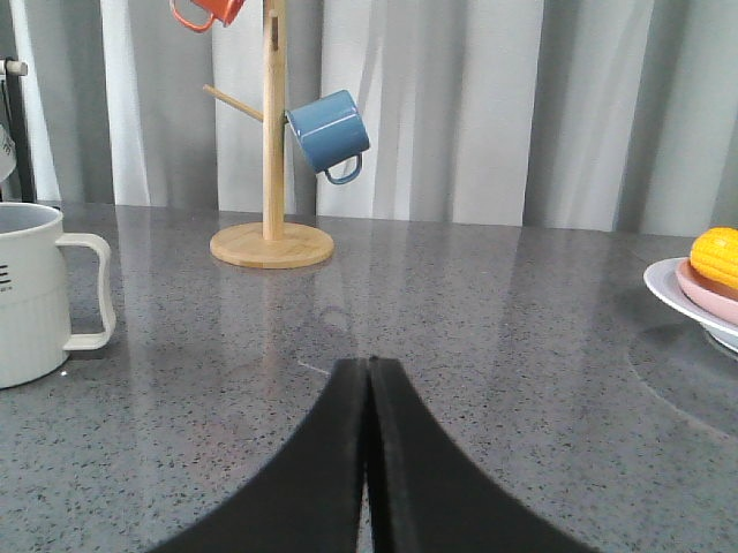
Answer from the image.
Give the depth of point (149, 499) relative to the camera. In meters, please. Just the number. 0.266
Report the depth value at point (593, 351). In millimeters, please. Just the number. 435
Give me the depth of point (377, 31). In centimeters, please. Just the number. 67.4
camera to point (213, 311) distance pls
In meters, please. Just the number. 0.454
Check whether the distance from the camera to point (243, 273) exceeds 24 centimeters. Yes
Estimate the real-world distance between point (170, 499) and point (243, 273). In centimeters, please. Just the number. 28.8
